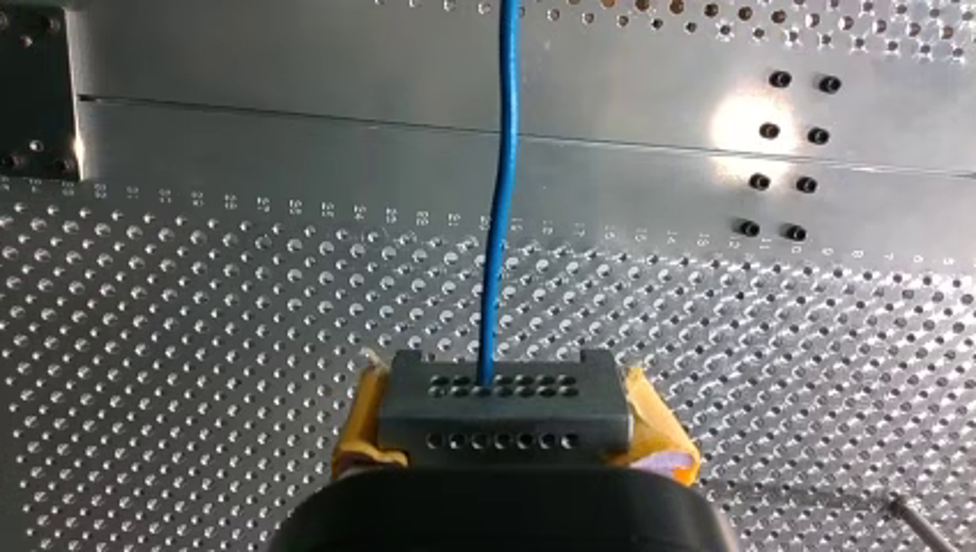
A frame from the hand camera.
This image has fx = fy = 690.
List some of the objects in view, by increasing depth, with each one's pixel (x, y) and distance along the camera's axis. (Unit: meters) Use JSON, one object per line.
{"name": "black screw", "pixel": [829, 83], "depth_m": 0.411}
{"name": "black metal plate", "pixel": [37, 118], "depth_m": 0.415}
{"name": "black screw", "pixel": [14, 162], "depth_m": 0.421}

